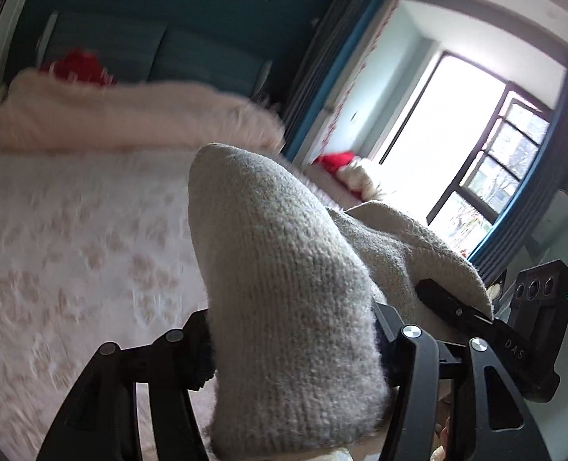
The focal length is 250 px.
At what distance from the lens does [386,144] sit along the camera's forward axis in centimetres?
251.5

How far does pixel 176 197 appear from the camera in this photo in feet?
2.55

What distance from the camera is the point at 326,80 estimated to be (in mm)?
1823

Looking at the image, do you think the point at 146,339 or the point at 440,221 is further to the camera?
the point at 440,221

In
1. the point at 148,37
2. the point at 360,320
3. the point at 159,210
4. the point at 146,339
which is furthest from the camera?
the point at 148,37

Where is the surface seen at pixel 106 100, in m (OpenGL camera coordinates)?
(-0.808, 0.574, -0.772)

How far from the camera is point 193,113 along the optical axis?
1143 millimetres

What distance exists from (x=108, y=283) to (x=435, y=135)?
9.445 feet

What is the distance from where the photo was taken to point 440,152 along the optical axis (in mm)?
2132

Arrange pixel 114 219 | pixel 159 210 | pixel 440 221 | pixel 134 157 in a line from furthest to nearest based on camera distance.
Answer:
1. pixel 440 221
2. pixel 134 157
3. pixel 159 210
4. pixel 114 219

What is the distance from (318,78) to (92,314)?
223.9 centimetres

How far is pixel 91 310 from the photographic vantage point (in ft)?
1.15

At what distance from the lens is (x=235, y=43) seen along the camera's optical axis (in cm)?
157.0

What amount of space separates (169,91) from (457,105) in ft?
8.72

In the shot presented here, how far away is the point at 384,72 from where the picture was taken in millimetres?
1942

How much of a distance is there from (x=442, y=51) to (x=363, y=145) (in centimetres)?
159.8

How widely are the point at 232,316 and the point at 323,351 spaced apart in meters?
0.03

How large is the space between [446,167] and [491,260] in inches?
60.60

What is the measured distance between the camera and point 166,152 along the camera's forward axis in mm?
1002

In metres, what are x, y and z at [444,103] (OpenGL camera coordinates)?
(1.736, 1.372, -1.979)

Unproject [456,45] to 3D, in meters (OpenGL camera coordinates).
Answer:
(1.776, 1.915, -1.510)

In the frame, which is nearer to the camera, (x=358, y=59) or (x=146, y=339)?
(x=146, y=339)

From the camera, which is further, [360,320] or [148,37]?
[148,37]
